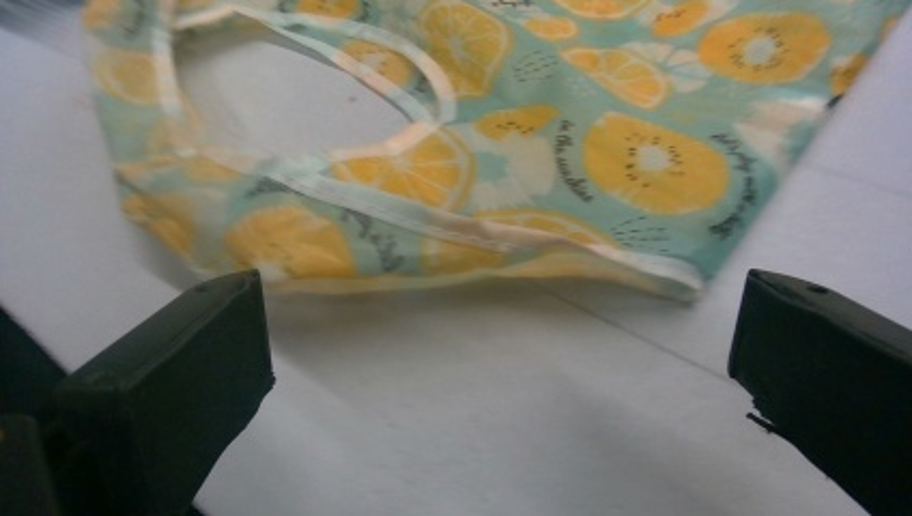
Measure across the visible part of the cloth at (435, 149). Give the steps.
Actual size ≈ 26.0 cm
Edges: (110, 149), (801, 149)
Apparent size = 801 - 110 = 691 px
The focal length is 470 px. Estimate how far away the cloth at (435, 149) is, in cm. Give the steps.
Distance = focal length · actual size / apparent size = 470 · 26.0 / 691 = 17.7 cm
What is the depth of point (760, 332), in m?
0.08
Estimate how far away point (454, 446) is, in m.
0.13
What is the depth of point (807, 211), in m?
0.16
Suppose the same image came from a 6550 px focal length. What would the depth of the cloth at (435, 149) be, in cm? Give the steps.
Distance = focal length · actual size / apparent size = 6550 · 26.0 / 691 = 246.5 cm
